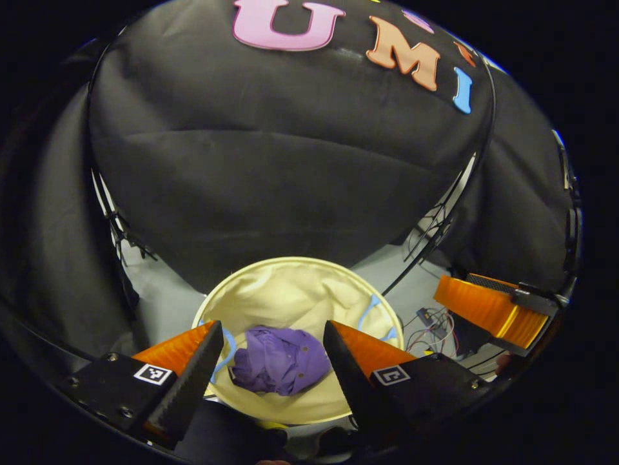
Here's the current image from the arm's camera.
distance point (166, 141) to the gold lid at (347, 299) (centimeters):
No gold lid in view
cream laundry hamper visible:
Yes
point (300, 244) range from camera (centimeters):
72.7
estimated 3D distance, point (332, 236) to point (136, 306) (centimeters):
85.8
